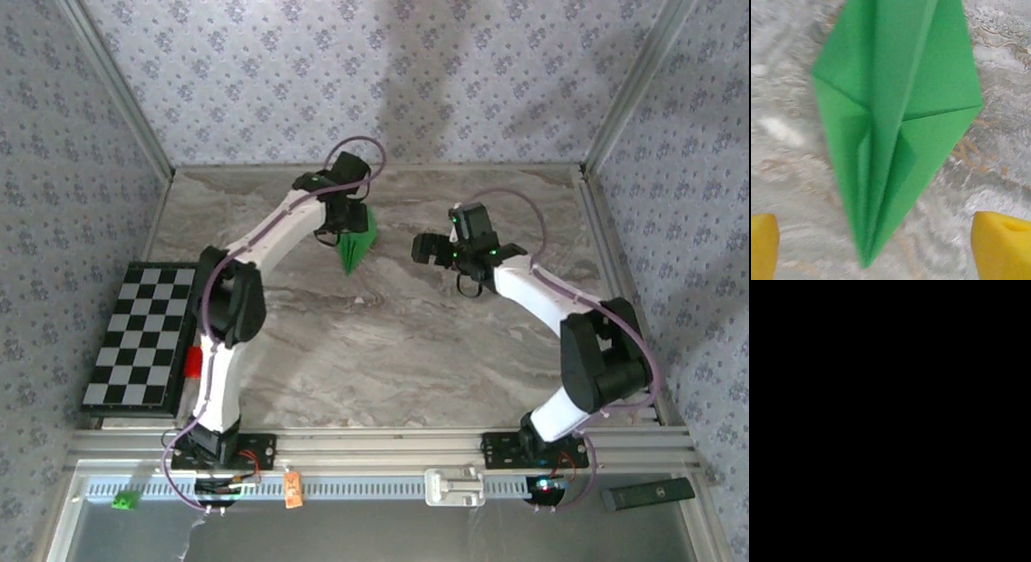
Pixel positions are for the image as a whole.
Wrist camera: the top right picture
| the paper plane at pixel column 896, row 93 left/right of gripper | Right. |
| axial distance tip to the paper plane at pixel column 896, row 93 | 92 mm. |
